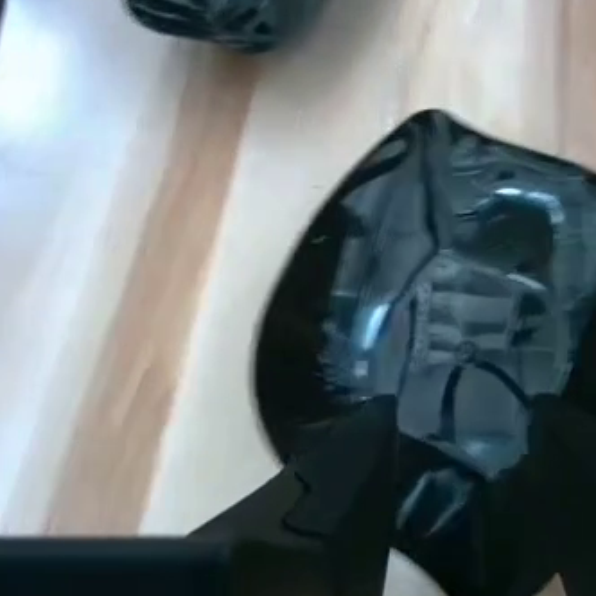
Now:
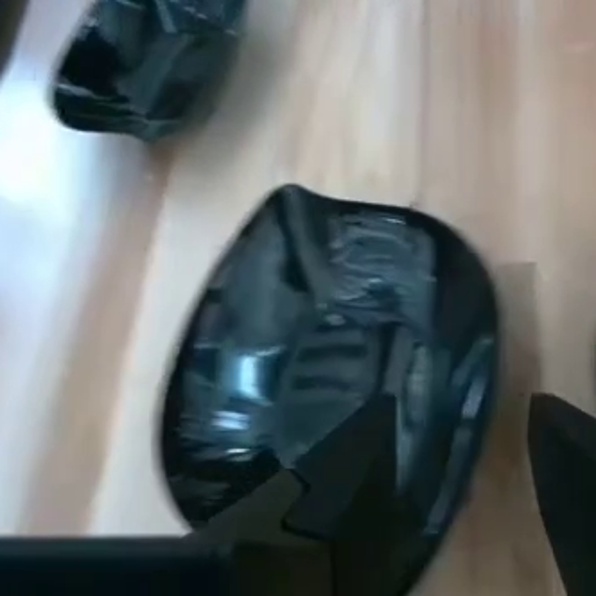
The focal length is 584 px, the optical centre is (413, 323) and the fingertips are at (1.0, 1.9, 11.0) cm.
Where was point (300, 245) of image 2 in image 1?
[437, 183]
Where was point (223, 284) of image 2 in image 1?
[340, 217]
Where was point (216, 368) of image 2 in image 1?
[348, 318]
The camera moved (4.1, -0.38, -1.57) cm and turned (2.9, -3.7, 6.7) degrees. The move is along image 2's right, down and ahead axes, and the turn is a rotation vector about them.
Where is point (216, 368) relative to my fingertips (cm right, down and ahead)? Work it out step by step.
Match in image 1: (348, 318)
Lens distortion: small
Corrected for the turn = (348, 318) rotated by (-2.9, 3.7, -6.7) degrees = (387, 353)
Disparity in x = 387 - 216 = 171 px
Pixels from centre = 387 - 413 = -26 px
Depth = (focal length · move right - pixels from centre · move ahead) / disparity = (584 · 4.1 - (-26) · (-1.57)) / 171 = (2394.4 - 40.82) / 171 = 2353.58 / 171 = 13.8 cm
Right of the camera = (x - centre x) · depth / focal length = (216 - 413) · 13.8 / 584 = -4.7 cm
Down from the camera = (y - centre y) · depth / focal length = (368 - 323) · 13.8 / 584 = 1.1 cm
From the fingertips = (right, down, depth) - fingertips = (-4.7, 1.1, 13.8) - (1.0, 1.9, 11.0) = (-5.7, -0.8, 2.8) cm
Between the fingers? no
